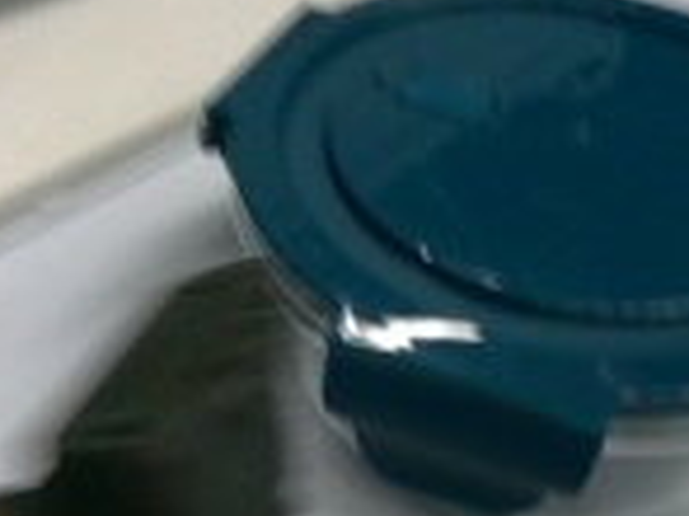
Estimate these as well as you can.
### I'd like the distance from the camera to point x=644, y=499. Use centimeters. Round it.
I'd say 23 centimeters.

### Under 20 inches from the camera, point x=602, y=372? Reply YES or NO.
YES

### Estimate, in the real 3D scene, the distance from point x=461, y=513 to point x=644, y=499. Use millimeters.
approx 42 millimeters

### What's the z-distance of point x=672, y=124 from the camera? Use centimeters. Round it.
Roughly 23 centimeters from the viewpoint.

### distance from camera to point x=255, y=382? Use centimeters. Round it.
Depth: 8 centimeters.

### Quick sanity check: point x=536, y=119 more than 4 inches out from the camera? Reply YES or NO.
YES

